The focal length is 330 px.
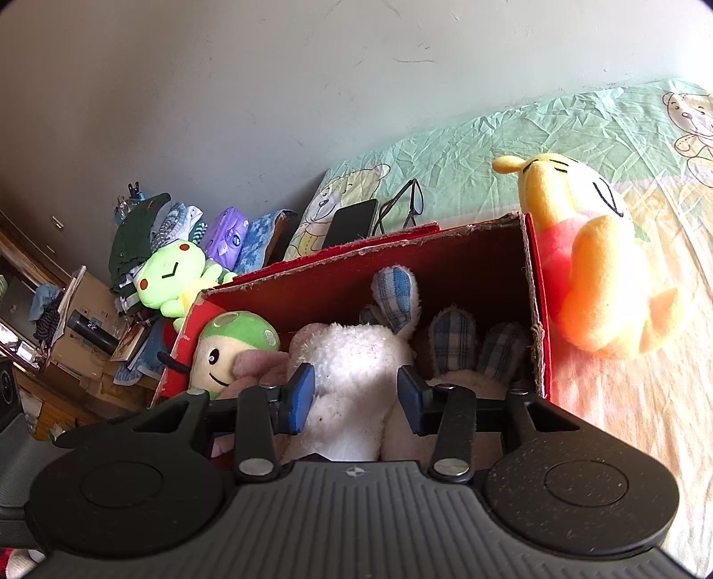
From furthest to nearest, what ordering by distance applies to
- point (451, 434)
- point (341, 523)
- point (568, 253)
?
1. point (568, 253)
2. point (451, 434)
3. point (341, 523)

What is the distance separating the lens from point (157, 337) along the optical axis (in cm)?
60.0

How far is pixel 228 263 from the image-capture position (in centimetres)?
61.5

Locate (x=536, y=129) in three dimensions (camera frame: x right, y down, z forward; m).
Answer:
(0.252, -0.225, 0.378)

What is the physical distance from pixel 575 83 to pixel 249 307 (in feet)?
1.850

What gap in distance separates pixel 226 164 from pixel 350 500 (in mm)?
788

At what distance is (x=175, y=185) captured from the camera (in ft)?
2.588

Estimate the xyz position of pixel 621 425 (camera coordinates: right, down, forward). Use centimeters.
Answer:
(18.1, 9.3, 15.8)

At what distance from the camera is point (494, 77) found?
0.409 meters

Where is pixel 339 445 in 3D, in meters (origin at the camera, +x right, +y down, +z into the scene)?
(-0.008, 0.073, 0.143)

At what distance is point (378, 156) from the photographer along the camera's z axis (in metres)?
0.553

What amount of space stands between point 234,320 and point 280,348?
53 mm

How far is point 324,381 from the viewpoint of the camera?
0.518ft

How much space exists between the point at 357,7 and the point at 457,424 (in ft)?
1.779

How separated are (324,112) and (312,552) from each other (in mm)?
625

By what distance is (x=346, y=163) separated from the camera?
0.608 metres

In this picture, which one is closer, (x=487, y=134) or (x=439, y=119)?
(x=487, y=134)

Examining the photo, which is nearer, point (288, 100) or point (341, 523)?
point (341, 523)

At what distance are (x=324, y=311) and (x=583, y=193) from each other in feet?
0.704

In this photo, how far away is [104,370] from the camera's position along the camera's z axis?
87.8 cm

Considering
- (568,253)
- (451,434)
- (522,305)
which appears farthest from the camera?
(522,305)

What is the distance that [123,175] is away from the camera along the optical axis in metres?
0.786

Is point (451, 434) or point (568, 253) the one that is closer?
point (451, 434)
